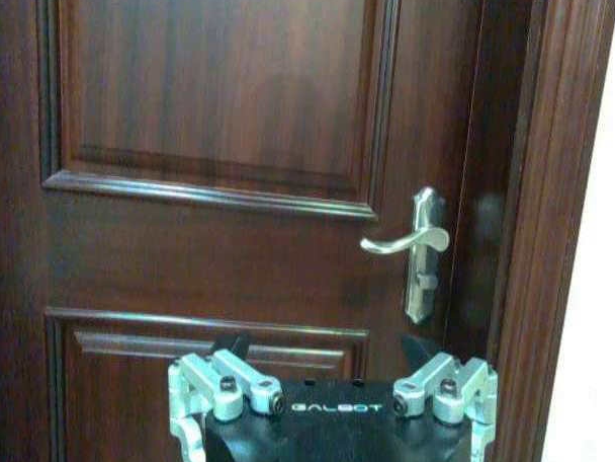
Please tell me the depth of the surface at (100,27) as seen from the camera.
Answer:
Approximately 13.9 inches
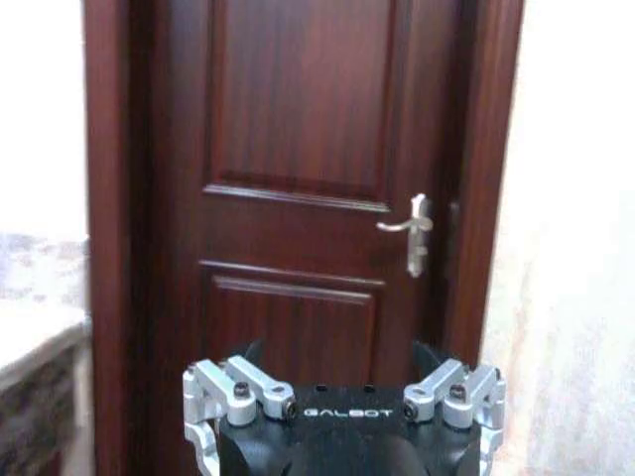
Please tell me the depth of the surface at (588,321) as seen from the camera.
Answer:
Approximately 22.9 inches
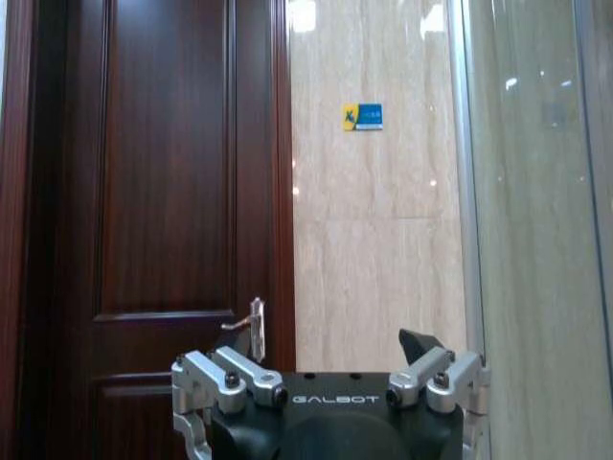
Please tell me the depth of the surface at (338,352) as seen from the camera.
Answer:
Approximately 29.7 inches
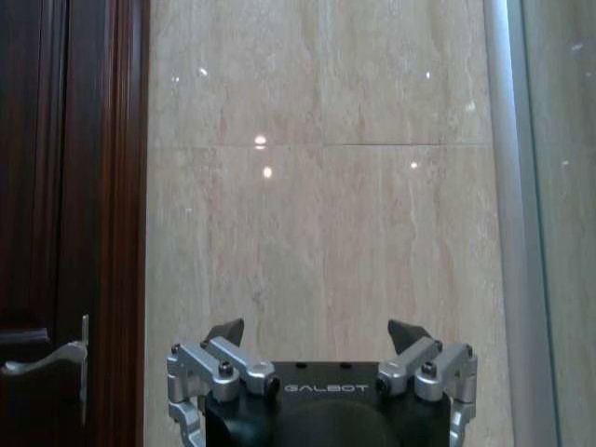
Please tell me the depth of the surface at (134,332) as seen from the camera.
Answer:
Approximately 13.2 inches
